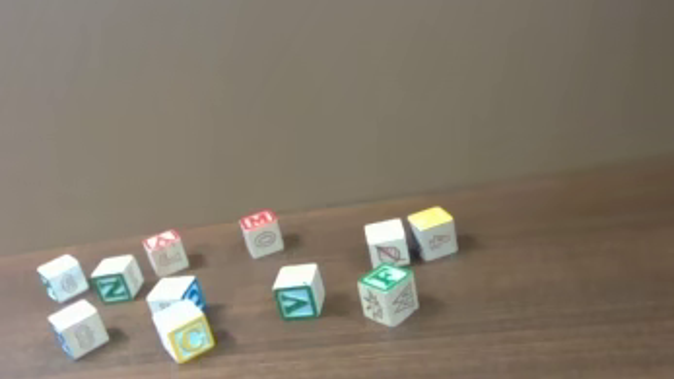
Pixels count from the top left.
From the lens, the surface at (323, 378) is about forty centimetres away.
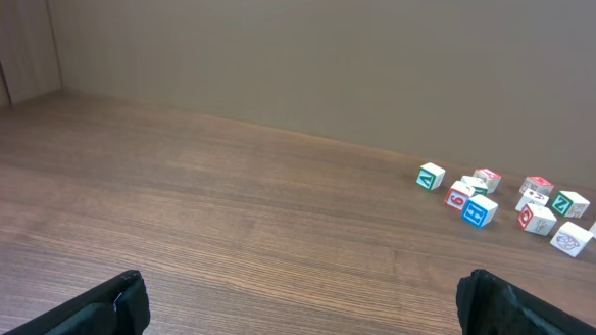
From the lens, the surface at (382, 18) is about fifty-two centimetres away.
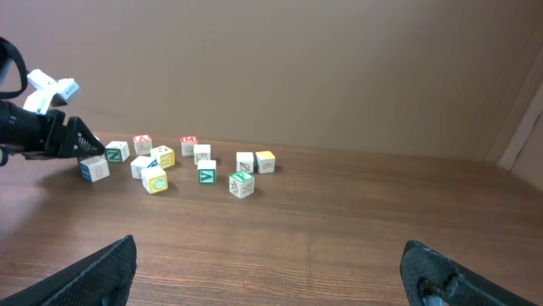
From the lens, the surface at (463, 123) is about sixty-one centimetres away.
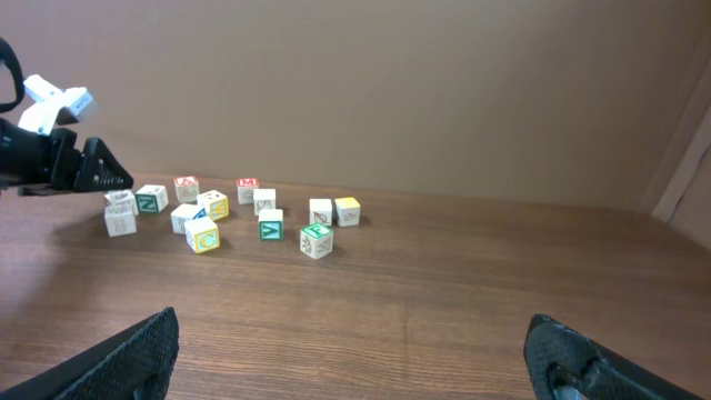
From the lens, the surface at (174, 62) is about fifty-six centimetres away.
